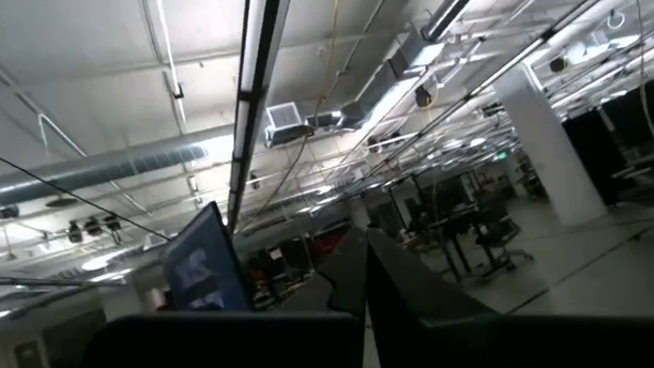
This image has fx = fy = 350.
Prompt: What's the camera depth reading for the spot at pixel (156, 46) in cm? Number only.
Response: 274

Prompt: Along the viewing direction, how far away is the spot at pixel (580, 33) in cm? Number only.
Response: 515

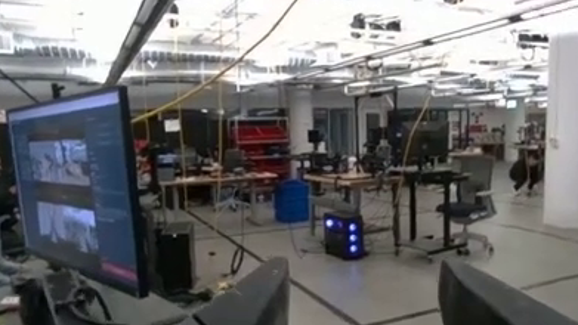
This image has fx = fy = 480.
Prompt: What's the camera depth reading for the spot at pixel (68, 40) in cm? Number only.
Response: 537

Prompt: Along the viewing direction, how far away is the spot at pixel (429, 31) in cm? Number only.
Response: 576

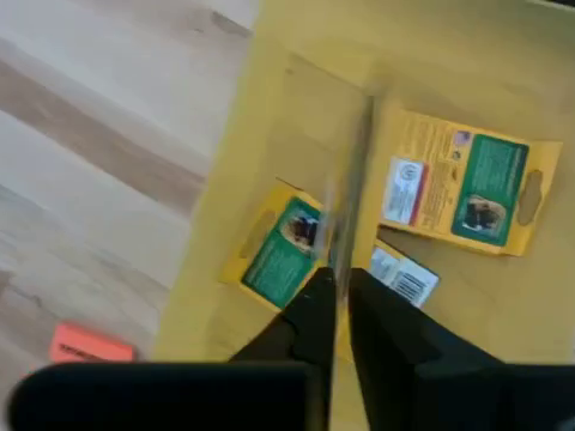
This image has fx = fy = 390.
Prompt: What's the camera depth reading for the spot at pixel (192, 36) in cm? Number only.
Response: 26

Prompt: Along the viewing direction, how far away is the spot at pixel (242, 216) in cm? Number only.
Response: 25

